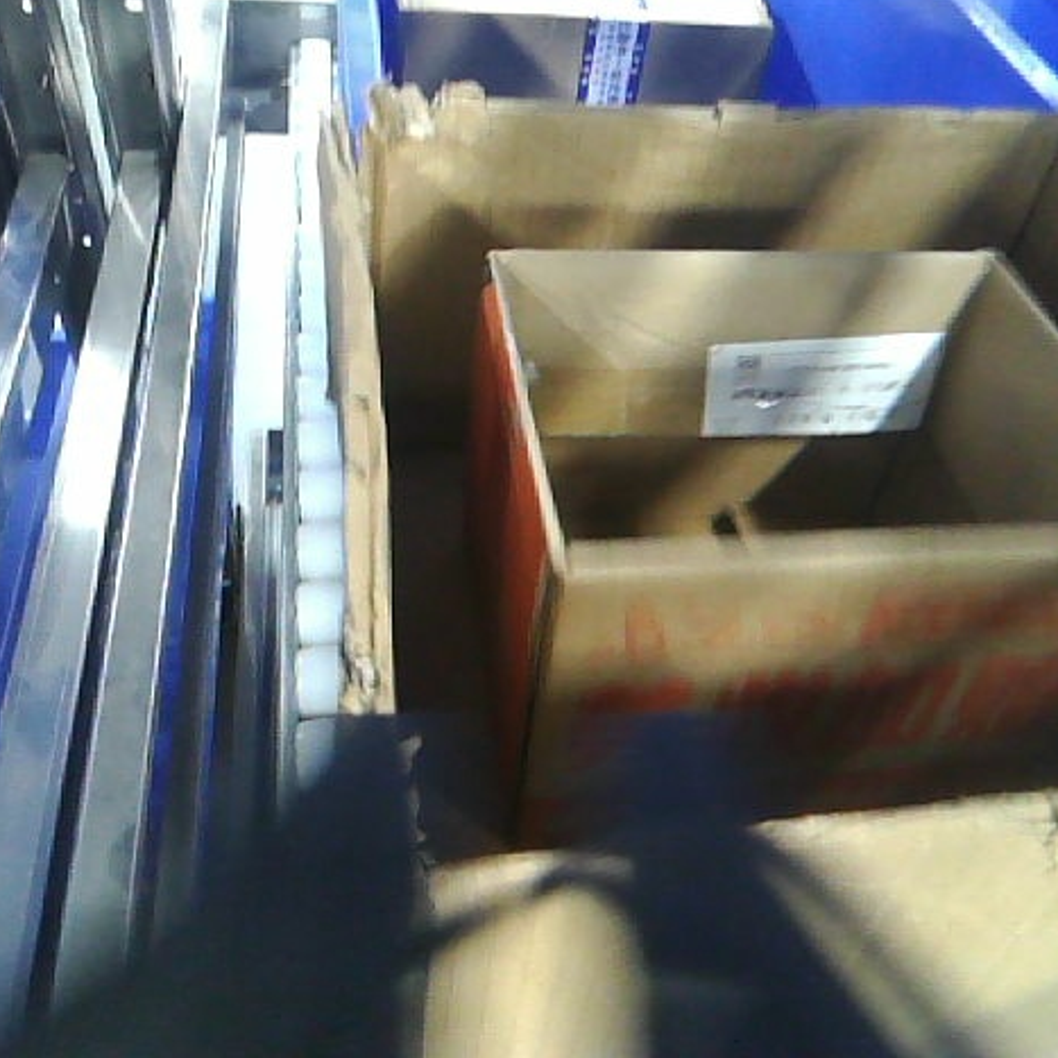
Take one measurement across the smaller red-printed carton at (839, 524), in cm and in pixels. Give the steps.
Real size ≈ 17.3 cm
Endpoints: (802, 255), (875, 778)
Apparent size = √((875 − 802)² + (778 − 255)²) = 528 px
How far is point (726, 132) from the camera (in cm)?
41.9
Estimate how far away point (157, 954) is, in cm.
7.7
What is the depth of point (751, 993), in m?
0.077
